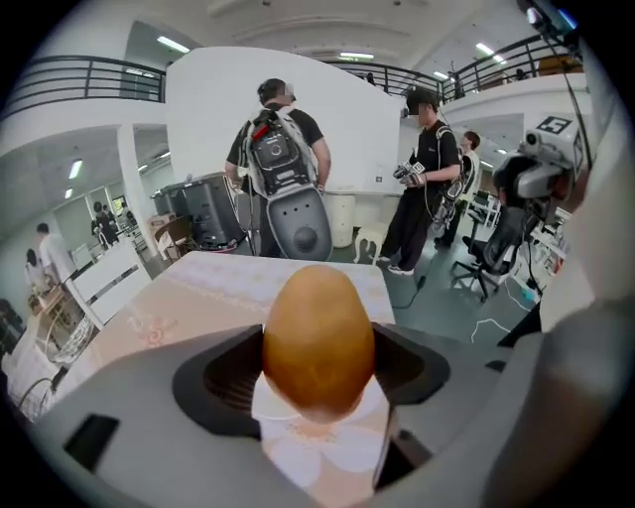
- the grey pod-shaped pack seen at 283,164 vs the surface at 404,276 closest: The grey pod-shaped pack seen at 283,164.
- less depth (the surface at 241,279 vs the surface at 372,175): The surface at 241,279.
- Euclidean the surface at 241,279–the grey pod-shaped pack seen at 283,164: 25.9 inches.
- depth difference (the surface at 369,146 farther than the surface at 222,280): 56.4 inches.
- the surface at 303,114 camera depth: 26.6 inches.
- distance the surface at 222,280 to the surface at 404,276: 65.2 inches.
